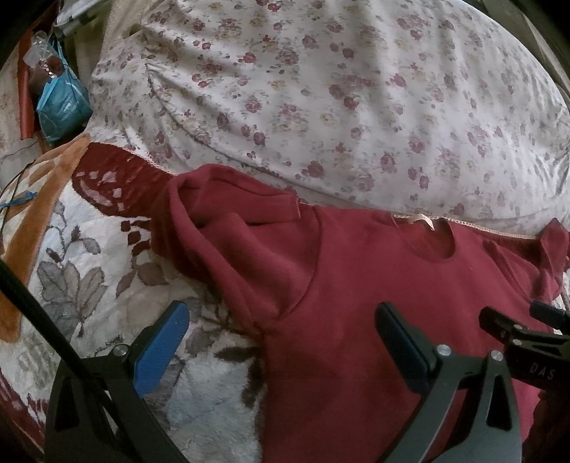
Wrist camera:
**Give the depth of the spot at pixel column 137, row 137 relative to the camera.**
34.1 cm

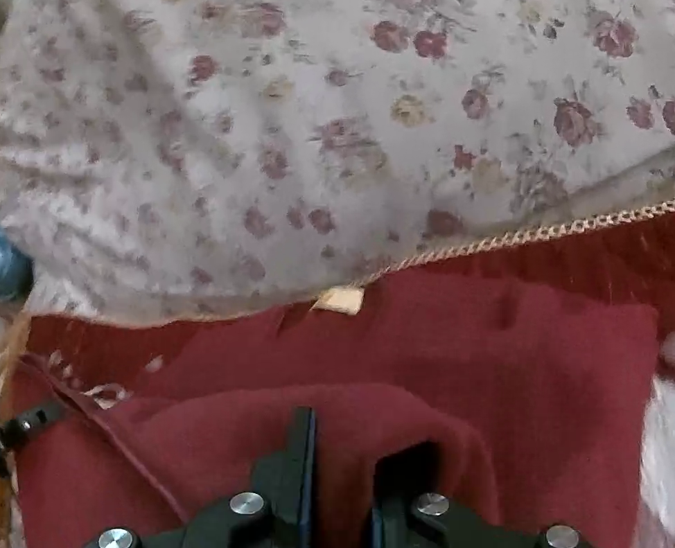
**Give the depth of the floral sheet near column 407, row 40 relative to the camera.**
24.6 cm

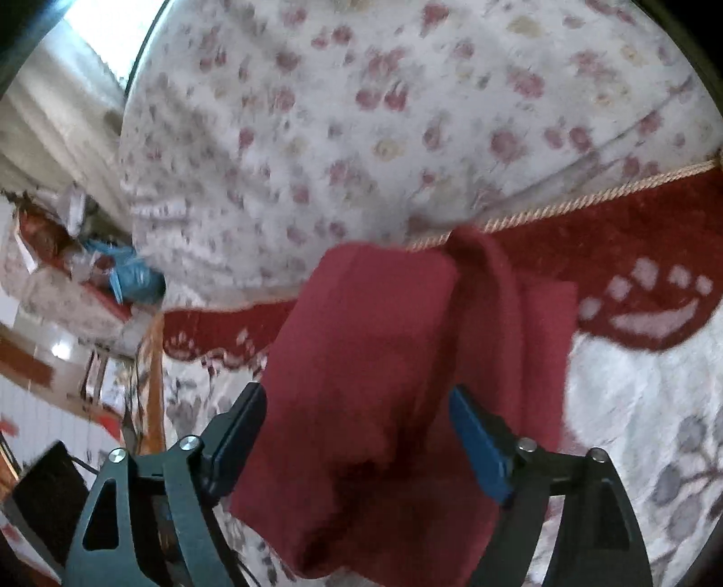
**Give the depth of the bedspread near column 362, row 113 relative to the camera.**
21.1 cm

